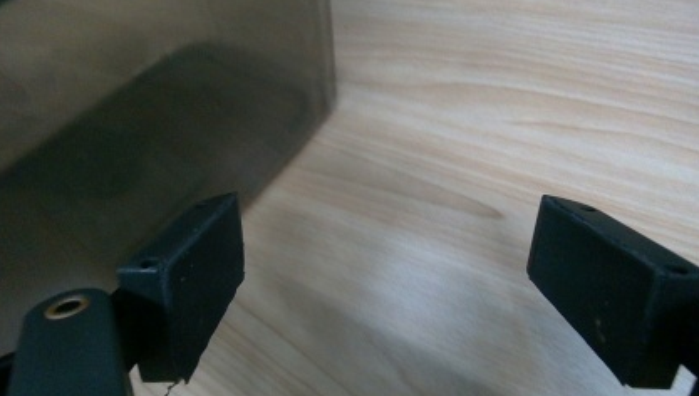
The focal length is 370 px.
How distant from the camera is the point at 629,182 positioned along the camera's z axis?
0.131 metres

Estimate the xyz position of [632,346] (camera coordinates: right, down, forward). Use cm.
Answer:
(5.1, 2.7, 6.5)

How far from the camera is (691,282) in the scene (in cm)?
5.9

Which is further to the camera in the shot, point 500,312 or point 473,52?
point 473,52

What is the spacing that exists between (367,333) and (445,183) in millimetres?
63

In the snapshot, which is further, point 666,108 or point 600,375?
point 666,108

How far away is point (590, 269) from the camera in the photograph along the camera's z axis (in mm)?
75

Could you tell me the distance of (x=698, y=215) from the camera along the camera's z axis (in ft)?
0.395

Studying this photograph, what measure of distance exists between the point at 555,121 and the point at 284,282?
5.00 inches

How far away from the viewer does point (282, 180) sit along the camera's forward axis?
0.501 feet

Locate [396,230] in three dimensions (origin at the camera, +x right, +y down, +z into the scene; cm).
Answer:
(1.7, 1.2, 13.3)

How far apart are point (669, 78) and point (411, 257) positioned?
141mm

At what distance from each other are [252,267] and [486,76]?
0.447 feet

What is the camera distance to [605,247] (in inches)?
2.79

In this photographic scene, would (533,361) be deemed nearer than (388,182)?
Yes

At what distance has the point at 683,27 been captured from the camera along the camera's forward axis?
172mm

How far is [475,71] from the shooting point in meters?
0.175
